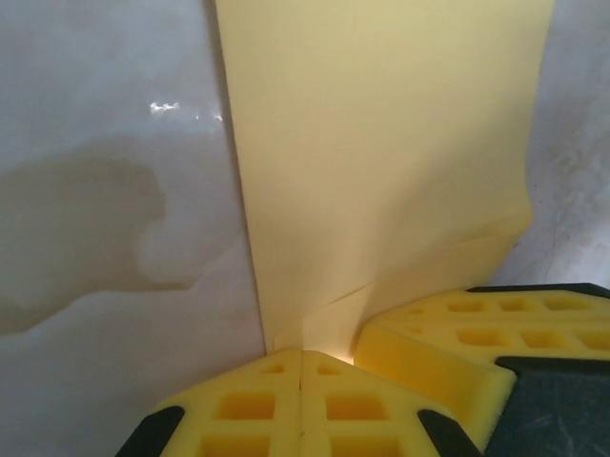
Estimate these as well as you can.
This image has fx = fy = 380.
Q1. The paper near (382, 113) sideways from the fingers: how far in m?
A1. right by 0.018 metres

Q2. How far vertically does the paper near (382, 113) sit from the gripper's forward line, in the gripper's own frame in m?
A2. up by 0.059 metres

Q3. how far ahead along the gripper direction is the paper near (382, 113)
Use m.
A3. ~0.016 metres

